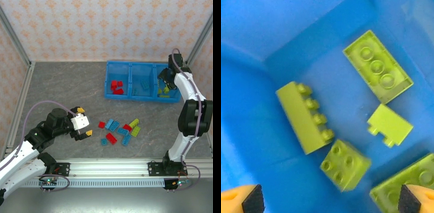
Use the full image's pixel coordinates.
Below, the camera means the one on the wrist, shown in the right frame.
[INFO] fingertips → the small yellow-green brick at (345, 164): 4.5 inches
